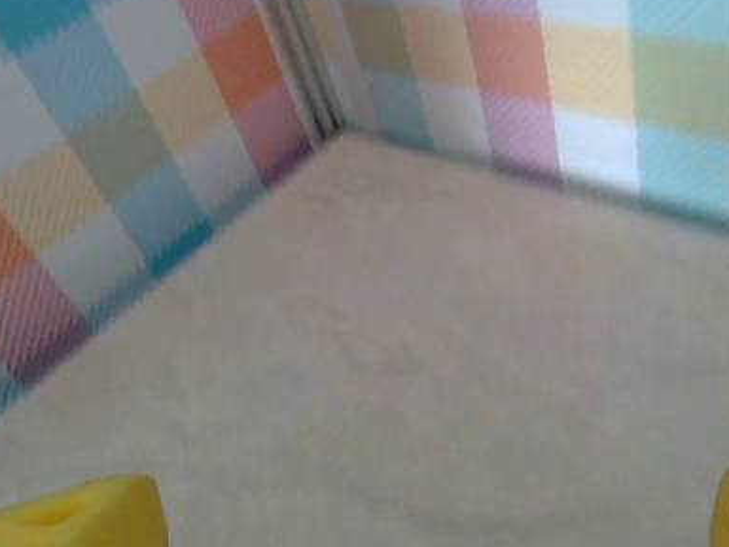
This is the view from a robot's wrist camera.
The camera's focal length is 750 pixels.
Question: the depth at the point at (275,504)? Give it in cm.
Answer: I'd say 56.0 cm.

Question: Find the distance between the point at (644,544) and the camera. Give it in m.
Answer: Approximately 0.456 m.

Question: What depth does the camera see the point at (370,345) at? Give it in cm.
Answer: 64.5 cm or so.

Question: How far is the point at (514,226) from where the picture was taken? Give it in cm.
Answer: Close to 70.2 cm.

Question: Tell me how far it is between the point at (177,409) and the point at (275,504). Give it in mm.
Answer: roughly 147 mm

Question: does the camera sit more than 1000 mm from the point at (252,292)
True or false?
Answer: False

